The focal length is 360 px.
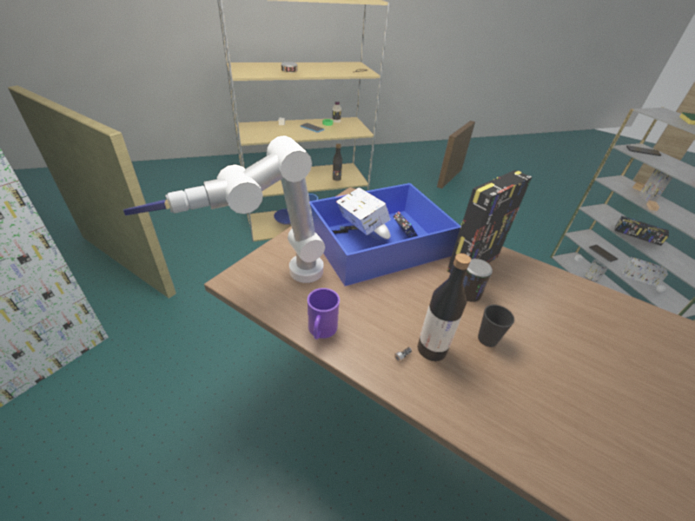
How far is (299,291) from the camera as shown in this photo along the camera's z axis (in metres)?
1.06

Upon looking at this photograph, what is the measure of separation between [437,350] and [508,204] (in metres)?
0.48

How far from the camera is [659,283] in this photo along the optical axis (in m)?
1.93

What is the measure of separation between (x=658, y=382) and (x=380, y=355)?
0.69 meters

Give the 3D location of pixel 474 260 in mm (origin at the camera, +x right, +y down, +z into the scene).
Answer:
(364, 1, 1041)

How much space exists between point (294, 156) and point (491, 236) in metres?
0.64

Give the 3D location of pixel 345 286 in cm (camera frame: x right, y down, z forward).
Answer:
(-0.6, 7.9, 108.4)

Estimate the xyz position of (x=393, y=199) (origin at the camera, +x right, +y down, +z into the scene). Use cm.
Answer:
(17.4, -22.9, 136.3)

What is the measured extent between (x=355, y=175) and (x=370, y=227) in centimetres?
137.4

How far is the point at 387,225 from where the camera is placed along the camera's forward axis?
4.405ft

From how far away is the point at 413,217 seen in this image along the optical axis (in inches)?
54.40

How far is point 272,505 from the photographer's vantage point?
124.2cm

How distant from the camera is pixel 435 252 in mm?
1177

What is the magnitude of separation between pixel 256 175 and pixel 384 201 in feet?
2.09

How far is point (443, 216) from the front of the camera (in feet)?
3.98

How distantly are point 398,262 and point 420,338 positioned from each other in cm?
29.5

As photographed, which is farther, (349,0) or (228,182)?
(349,0)

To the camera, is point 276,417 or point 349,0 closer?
point 276,417

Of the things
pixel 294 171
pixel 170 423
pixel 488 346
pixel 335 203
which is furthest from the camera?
pixel 170 423

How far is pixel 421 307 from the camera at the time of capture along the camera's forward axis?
40.89 inches

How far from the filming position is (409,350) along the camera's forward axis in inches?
35.46

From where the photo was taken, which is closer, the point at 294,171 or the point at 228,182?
the point at 228,182

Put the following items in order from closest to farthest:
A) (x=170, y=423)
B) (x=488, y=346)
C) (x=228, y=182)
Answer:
(x=228, y=182) < (x=488, y=346) < (x=170, y=423)
